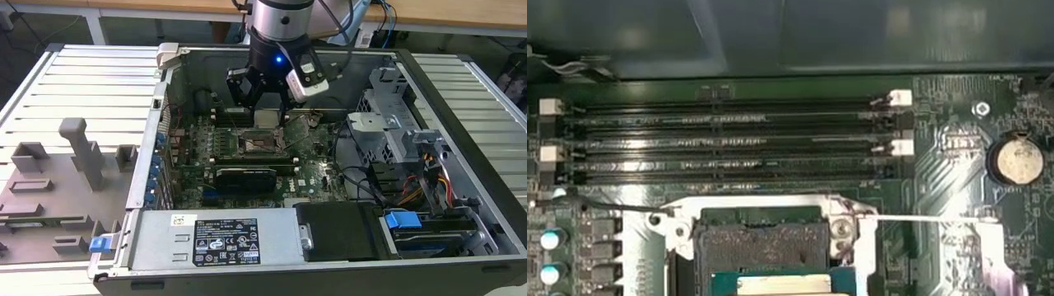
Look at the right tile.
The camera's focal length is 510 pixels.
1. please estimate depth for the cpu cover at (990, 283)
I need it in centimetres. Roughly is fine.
18 cm
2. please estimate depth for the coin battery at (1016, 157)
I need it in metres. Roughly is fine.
0.22 m
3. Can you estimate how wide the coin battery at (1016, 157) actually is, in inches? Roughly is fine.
1 in
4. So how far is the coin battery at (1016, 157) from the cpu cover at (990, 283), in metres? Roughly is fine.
0.07 m
